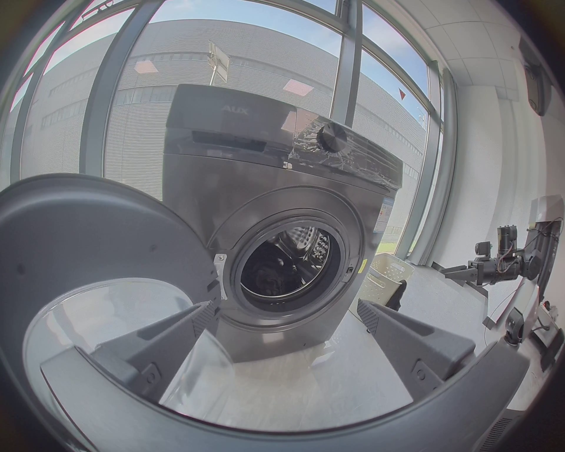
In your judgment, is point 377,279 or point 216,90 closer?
point 216,90

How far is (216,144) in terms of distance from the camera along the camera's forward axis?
0.218 meters

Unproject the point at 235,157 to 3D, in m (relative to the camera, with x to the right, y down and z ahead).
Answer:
(-0.077, -0.113, 0.237)

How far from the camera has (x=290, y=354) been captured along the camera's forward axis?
0.559 m

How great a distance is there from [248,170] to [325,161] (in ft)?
0.497

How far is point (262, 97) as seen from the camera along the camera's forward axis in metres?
0.214

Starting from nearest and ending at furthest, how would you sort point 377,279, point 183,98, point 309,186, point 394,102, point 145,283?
point 145,283 → point 183,98 → point 309,186 → point 377,279 → point 394,102

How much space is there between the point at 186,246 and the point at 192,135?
0.565ft

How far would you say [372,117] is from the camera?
902 millimetres

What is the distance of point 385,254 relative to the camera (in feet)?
3.188

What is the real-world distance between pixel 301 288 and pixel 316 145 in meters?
0.461

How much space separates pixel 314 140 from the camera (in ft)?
0.858

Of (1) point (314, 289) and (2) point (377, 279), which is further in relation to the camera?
(2) point (377, 279)

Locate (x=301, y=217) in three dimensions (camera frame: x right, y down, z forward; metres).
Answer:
(0.041, -0.018, 0.328)

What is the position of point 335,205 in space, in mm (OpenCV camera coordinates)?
(125, -48, 344)

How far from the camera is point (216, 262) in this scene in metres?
0.302

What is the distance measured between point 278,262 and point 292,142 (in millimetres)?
477

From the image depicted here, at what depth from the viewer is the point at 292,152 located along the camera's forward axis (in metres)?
0.257

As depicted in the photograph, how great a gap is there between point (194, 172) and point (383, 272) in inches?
49.54

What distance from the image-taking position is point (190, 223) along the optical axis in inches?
9.99

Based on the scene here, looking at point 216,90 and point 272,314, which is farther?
point 272,314

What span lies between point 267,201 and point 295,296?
374 mm

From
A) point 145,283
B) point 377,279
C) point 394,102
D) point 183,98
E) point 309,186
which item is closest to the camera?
point 145,283
